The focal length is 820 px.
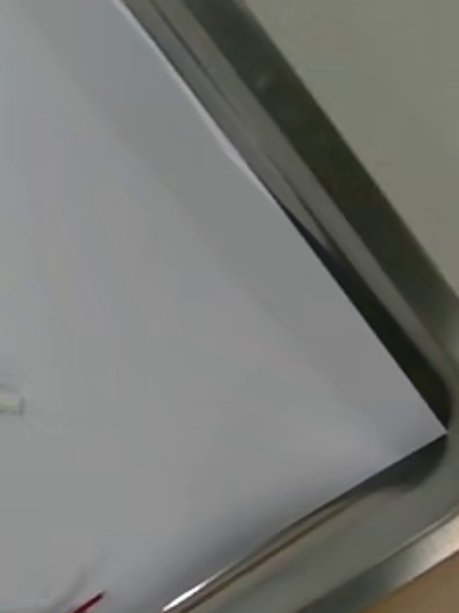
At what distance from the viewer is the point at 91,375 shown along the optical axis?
254 millimetres

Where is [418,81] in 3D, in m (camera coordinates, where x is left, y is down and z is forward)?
(-0.054, -0.065, 0.247)

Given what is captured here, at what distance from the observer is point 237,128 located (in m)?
0.241

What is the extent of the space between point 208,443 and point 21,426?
0.198 feet

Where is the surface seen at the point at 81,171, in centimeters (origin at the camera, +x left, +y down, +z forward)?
(4.5, -4.1, 24.3)

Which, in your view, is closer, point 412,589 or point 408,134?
point 408,134

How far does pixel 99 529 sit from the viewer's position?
26.2 cm

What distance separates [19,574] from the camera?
0.865ft

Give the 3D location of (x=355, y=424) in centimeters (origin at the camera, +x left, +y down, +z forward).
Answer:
(-3.9, 3.7, 26.0)

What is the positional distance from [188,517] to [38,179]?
0.386ft

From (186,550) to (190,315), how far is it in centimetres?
7.8

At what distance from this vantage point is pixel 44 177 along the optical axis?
9.58 inches

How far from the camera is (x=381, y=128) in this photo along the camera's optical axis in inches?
9.79

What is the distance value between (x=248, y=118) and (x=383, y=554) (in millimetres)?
131

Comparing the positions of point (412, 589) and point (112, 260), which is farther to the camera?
point (412, 589)

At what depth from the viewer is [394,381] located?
0.848 ft

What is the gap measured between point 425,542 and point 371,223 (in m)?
0.093

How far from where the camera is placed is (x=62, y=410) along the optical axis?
10.05 inches

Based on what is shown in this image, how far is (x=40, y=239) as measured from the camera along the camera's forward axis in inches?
9.69

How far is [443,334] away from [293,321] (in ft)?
0.151
